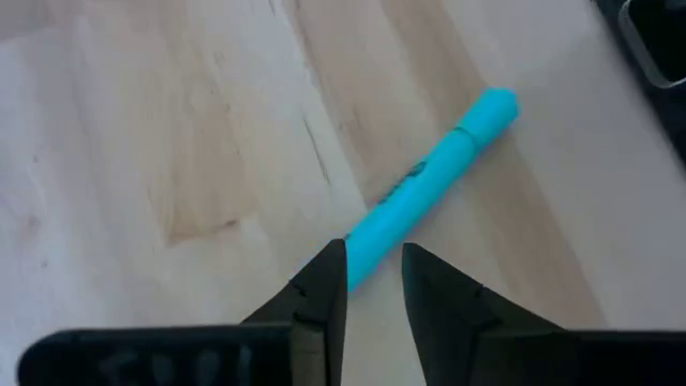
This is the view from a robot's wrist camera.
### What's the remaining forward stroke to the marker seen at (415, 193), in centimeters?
3

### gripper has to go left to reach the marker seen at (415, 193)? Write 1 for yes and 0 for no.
0

